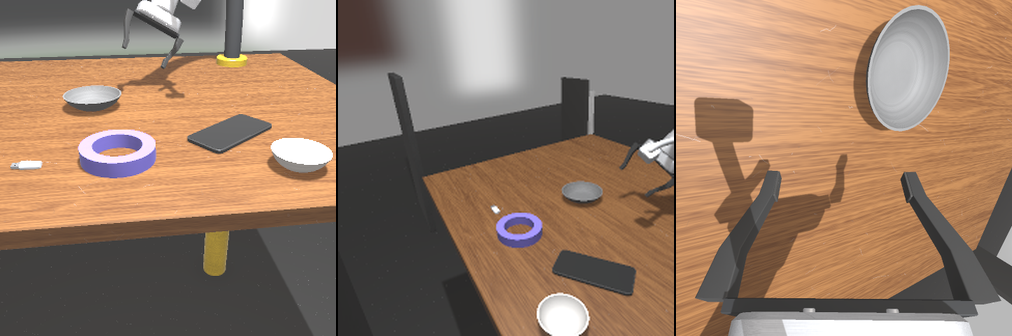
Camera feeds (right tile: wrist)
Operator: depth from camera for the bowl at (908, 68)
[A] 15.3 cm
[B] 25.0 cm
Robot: B
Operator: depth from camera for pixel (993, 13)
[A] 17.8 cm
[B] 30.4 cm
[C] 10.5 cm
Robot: B
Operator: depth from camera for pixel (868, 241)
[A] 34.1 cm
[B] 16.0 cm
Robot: A
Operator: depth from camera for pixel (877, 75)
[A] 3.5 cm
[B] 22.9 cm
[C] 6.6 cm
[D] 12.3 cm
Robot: B
